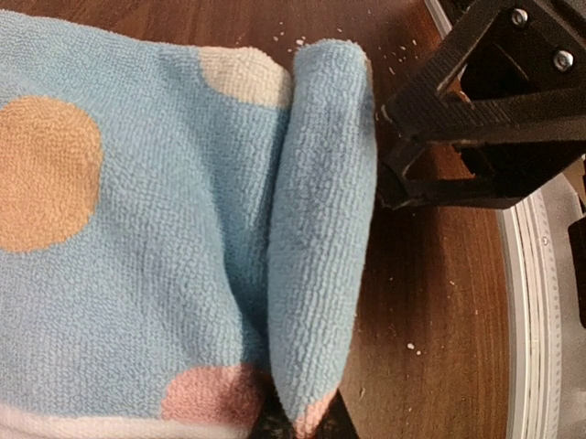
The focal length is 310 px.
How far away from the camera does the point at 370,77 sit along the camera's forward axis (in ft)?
0.290

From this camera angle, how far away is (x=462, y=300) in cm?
16.5

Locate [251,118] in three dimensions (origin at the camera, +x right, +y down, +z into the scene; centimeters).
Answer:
(-1.4, -3.2, 8.4)

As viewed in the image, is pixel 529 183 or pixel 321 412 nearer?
pixel 321 412

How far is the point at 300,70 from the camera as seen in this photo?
0.282ft

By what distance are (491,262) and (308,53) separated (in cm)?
19.2

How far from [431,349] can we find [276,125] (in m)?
0.131

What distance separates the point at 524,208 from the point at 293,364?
0.307 meters

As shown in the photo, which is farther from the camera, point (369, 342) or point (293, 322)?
point (369, 342)

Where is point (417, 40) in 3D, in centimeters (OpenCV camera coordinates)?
(10.7, -17.4, 23.5)

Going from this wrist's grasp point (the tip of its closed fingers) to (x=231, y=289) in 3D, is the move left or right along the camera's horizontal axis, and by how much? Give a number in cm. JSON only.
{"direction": "left", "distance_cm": 2.1}

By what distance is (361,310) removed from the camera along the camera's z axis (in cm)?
12.4

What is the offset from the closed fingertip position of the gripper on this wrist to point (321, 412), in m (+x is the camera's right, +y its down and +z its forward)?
(0.004, -0.008, -0.026)

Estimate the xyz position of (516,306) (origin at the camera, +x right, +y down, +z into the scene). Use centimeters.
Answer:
(17.9, 6.5, 20.7)

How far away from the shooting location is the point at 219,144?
8.4 centimetres

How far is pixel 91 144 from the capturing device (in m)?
0.066

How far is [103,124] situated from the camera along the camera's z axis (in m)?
0.070

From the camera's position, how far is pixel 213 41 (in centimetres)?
12.1

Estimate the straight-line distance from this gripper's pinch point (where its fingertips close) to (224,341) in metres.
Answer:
0.036

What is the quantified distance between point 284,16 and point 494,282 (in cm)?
22.5

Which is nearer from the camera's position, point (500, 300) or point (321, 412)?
point (321, 412)

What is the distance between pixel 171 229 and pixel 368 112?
0.064 m

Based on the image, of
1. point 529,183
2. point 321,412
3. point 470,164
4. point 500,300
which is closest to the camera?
point 321,412

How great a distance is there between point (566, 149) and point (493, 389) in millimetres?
166

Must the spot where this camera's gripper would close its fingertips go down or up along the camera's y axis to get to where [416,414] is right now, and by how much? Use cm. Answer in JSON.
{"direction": "down", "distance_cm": 3.9}

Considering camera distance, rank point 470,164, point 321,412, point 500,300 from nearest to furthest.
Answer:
point 321,412 < point 470,164 < point 500,300

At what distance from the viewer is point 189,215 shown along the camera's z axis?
78mm
